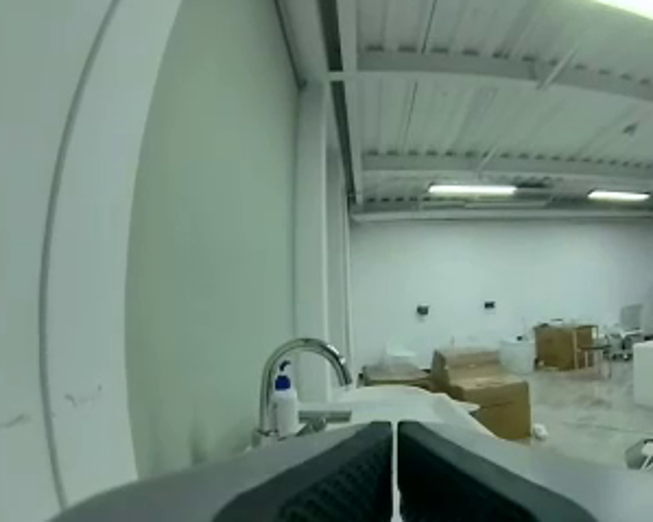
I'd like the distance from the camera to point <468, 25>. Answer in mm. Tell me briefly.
Point <468, 25> appears at a camera distance of 1948 mm.
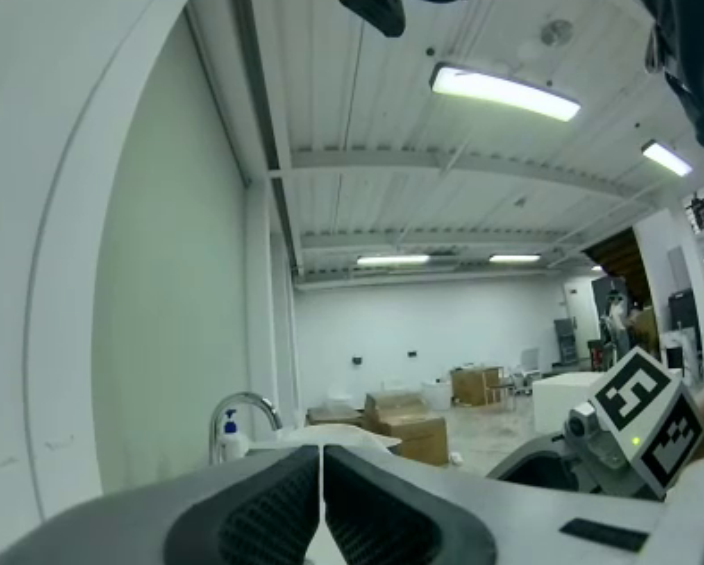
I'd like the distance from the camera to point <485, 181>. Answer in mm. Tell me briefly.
Point <485, 181> appears at a camera distance of 3332 mm.
